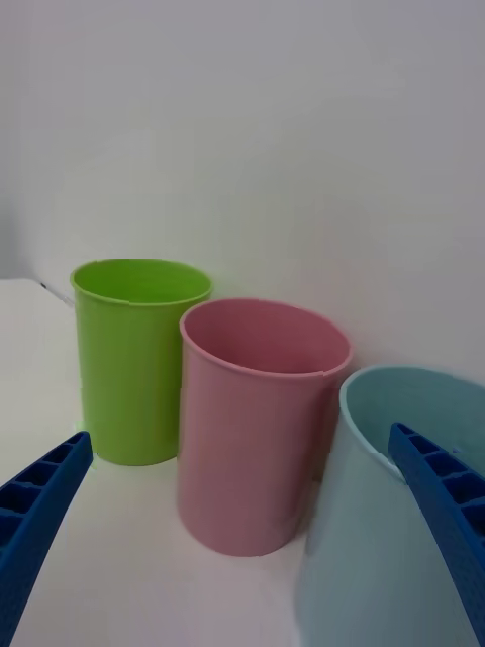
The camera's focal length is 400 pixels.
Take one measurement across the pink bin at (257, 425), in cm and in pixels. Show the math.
True size ≈ 26.9 cm
Edges: (262, 556), (267, 300)
Size in the image = sqrt((267 - 262)^2 + (556 - 300)^2) = 256 px
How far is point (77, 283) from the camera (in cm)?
45.3
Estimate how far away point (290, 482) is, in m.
0.370
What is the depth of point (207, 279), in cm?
50.1
